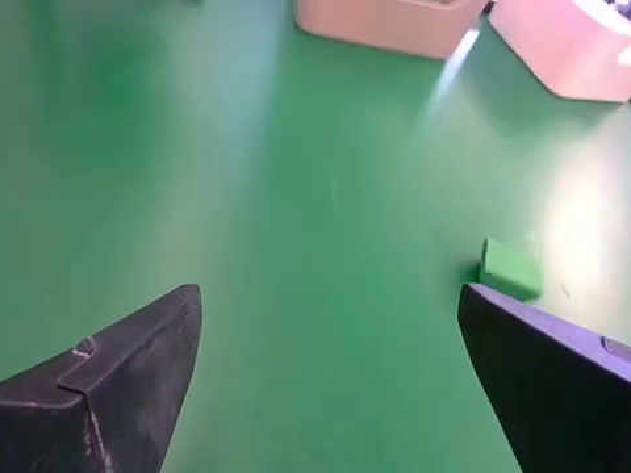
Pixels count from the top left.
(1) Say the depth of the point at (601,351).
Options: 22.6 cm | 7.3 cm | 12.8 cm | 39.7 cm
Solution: 7.3 cm
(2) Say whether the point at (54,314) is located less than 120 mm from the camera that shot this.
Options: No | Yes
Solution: No
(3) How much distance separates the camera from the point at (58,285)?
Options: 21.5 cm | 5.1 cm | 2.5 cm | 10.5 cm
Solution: 21.5 cm
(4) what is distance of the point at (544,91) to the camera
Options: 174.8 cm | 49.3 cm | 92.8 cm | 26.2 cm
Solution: 49.3 cm
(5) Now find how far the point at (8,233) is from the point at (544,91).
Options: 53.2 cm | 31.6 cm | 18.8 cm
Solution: 53.2 cm
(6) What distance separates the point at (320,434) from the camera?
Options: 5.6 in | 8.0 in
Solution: 8.0 in
